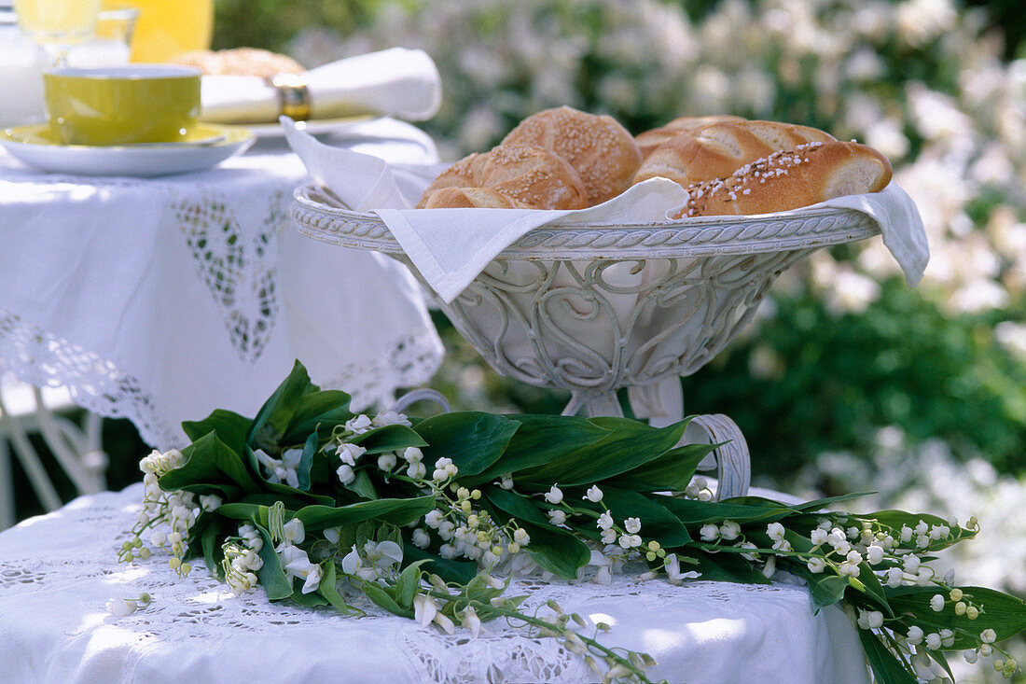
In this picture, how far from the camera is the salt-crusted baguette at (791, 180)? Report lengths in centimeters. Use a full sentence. From where the picture was taken, the salt-crusted baguette at (791, 180) is about 87.3 cm away.
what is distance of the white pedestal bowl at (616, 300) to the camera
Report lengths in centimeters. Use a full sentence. In camera coordinates, the white pedestal bowl at (616, 300) has a depth of 88.9 cm.
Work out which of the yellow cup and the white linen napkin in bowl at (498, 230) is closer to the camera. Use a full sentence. The nearer to the camera, of the yellow cup and the white linen napkin in bowl at (498, 230), is the white linen napkin in bowl.
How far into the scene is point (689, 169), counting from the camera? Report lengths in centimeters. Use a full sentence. Point (689, 169) lies at roughly 95.0 cm from the camera.
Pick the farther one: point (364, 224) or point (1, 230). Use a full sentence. Of point (364, 224) and point (1, 230), the more distant from the viewpoint is point (1, 230).
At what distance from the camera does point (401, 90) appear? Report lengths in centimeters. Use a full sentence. By my estimate, point (401, 90) is 123.5 cm from the camera.
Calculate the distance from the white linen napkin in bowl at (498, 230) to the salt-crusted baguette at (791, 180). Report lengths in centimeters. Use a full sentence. The salt-crusted baguette at (791, 180) lies at a distance from the white linen napkin in bowl at (498, 230) of about 17.4 cm.
